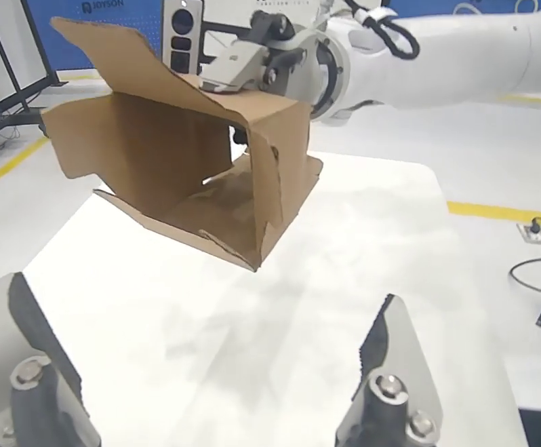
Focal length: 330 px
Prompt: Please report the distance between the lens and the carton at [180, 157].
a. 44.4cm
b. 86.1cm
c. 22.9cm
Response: c.

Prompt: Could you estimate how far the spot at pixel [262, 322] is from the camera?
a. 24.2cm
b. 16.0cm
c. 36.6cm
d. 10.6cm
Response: c.

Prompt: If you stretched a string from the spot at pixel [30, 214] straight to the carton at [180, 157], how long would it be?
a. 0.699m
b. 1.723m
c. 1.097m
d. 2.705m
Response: b.

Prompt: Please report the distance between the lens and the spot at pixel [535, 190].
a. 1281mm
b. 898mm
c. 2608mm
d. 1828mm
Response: d.

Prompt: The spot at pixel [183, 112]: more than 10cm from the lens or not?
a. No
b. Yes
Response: b.

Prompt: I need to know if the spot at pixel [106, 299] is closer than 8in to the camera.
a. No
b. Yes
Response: a.

